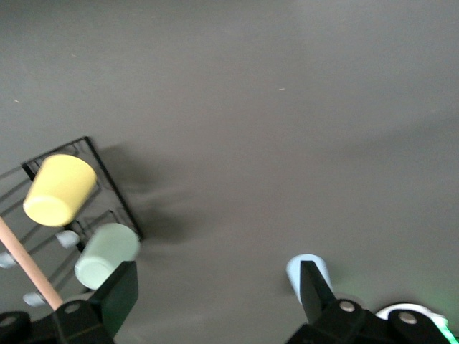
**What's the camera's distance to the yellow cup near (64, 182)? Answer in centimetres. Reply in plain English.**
The depth of the yellow cup near (64, 182) is 37.8 centimetres.

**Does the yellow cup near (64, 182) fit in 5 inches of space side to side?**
yep

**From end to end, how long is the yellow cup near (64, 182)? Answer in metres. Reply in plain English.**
Along its longest axis, the yellow cup near (64, 182) measures 0.105 metres.

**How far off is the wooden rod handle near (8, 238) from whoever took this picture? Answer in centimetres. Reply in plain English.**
Measured from the camera, the wooden rod handle near (8, 238) is 35.2 centimetres away.

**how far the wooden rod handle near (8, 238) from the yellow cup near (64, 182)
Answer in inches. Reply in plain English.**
The vector from the wooden rod handle near (8, 238) to the yellow cup near (64, 182) has a length of 3.7 inches.

